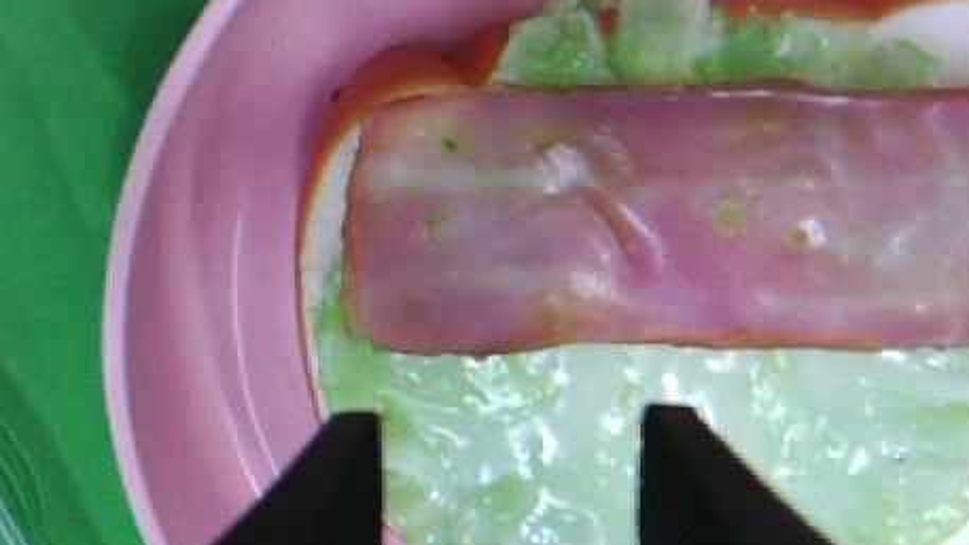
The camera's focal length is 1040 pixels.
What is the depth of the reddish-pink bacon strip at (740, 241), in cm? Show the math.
True size ≈ 4.0 cm
Edge pixels: (739, 90), (742, 344)
Size in the image = √((742 - 739)² + (344 - 90)²) = 254 px
Depth = focal length × true size / size in the image = 1040 × 4.0 / 254 = 16.4 cm
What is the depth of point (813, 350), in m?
0.173
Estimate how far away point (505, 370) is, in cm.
17.4
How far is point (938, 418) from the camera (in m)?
0.176
